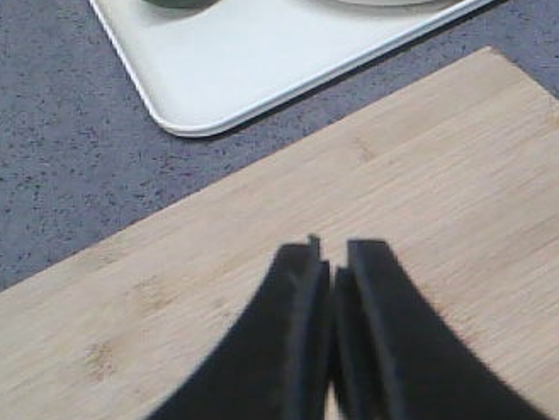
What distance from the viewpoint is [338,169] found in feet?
1.363

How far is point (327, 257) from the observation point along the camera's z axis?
384 mm

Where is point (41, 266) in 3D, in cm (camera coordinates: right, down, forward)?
(-11.9, 2.7, 43.7)

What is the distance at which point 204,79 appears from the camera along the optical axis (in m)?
0.501

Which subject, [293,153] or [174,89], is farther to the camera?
[174,89]

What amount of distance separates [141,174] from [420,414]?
1.311 ft

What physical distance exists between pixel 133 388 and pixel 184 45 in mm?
242

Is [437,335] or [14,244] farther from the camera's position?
[14,244]

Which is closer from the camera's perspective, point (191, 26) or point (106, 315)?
point (106, 315)

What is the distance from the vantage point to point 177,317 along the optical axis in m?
0.380

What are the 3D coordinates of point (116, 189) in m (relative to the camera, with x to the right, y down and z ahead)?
(-0.088, -0.012, 0.461)

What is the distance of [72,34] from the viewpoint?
562 millimetres

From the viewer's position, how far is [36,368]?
0.379m

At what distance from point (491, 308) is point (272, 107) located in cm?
18.6

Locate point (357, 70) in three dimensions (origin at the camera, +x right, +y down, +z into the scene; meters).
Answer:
(0.046, -0.082, 0.483)

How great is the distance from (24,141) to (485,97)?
10.58 inches

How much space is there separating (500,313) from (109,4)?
0.358m

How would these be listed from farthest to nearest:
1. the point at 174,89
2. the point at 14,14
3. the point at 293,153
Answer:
the point at 14,14
the point at 174,89
the point at 293,153

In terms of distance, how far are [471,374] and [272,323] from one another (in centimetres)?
2.4

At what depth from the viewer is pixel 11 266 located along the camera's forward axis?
0.442 meters

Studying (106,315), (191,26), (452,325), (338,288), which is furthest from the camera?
(191,26)

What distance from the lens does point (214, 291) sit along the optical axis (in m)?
0.385

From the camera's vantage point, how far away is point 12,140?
0.506 meters
